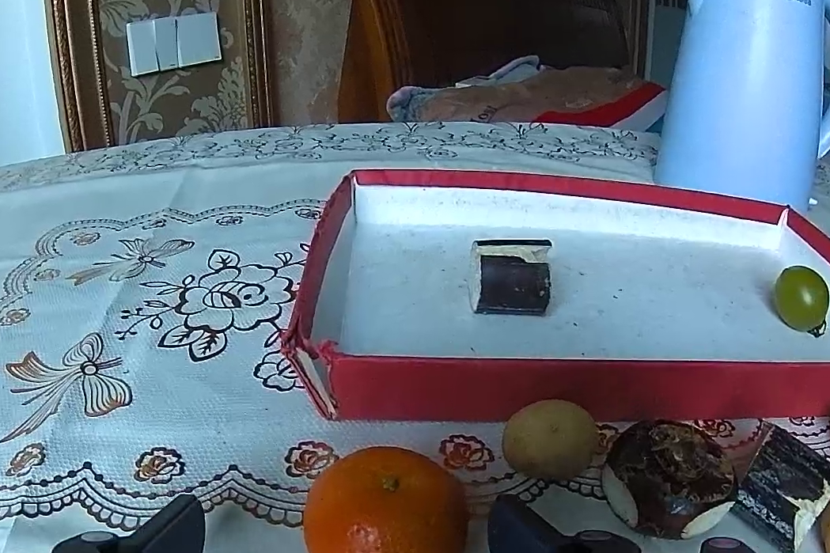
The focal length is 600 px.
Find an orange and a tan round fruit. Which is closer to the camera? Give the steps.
Orange: at (385, 516), depth ≈ 13.9 cm
Tan round fruit: at (548, 437), depth ≈ 17.5 cm
Comparison: 13.9 < 17.5
Closer: orange
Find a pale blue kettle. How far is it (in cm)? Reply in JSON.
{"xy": [746, 126], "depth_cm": 35.8}
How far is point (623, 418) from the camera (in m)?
0.206
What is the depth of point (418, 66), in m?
1.164
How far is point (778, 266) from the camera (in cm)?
31.6
